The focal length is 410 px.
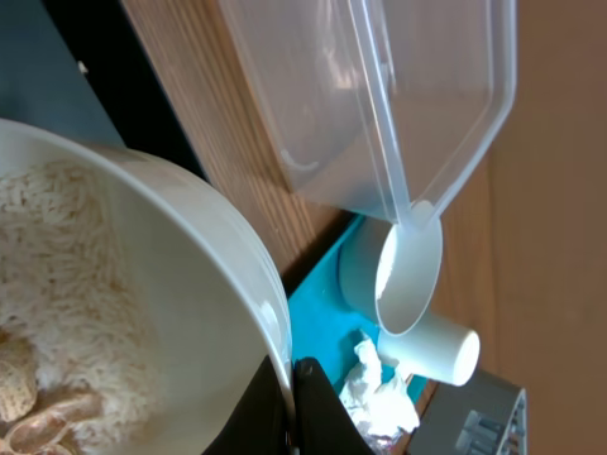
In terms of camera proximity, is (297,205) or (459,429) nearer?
(297,205)

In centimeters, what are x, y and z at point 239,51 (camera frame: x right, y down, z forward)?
(-3.8, -10.3, 24.0)

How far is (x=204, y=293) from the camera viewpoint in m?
0.098

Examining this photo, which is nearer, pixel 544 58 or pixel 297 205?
pixel 297 205

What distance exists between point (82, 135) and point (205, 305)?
0.126 m

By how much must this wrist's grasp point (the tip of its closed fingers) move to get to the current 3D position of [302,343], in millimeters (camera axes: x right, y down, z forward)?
(3, 60, 241)

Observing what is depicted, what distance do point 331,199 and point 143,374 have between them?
18.8 cm

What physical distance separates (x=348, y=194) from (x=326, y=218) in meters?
0.080

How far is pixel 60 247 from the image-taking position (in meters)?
0.096

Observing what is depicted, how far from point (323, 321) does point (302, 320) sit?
0.096 feet

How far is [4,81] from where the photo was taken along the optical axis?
0.156 meters

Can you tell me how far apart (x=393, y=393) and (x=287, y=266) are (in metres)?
0.195

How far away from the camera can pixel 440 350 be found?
1.315ft

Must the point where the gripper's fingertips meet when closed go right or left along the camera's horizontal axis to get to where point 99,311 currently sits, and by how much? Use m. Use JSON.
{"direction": "left", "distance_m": 0.047}

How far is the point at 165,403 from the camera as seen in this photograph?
0.110 m

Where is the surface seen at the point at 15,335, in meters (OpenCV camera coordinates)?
(-0.071, 0.027, 0.099)

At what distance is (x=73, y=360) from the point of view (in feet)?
0.338

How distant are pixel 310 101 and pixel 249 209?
0.298 ft

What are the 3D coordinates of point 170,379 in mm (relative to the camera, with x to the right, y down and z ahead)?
(-36, 41, 108)

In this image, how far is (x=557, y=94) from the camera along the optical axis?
1.667ft

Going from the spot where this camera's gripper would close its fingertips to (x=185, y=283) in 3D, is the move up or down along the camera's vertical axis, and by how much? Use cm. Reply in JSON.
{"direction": "up", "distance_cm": 2.1}

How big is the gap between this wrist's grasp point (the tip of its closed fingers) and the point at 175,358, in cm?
3.2

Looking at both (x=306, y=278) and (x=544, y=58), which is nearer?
(x=306, y=278)

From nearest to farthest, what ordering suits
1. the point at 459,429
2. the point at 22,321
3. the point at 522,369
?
the point at 22,321 < the point at 459,429 < the point at 522,369

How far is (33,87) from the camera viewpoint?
0.536ft

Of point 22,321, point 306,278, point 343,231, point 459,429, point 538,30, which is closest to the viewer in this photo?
point 22,321

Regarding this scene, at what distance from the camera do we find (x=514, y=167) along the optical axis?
0.600 metres
